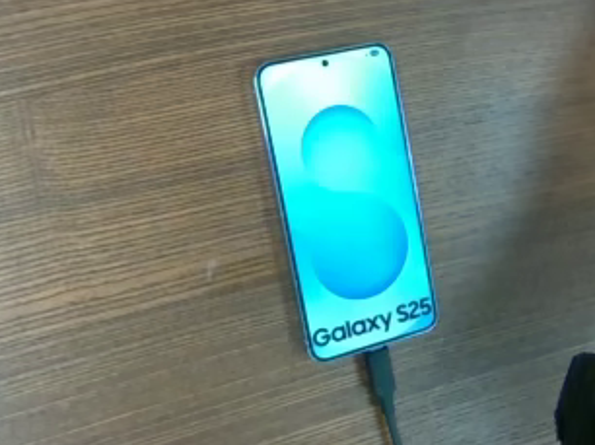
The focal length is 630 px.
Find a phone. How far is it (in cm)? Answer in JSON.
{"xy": [327, 92], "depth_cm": 30.0}
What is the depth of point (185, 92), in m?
0.292
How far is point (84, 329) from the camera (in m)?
0.281
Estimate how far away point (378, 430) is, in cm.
32.0
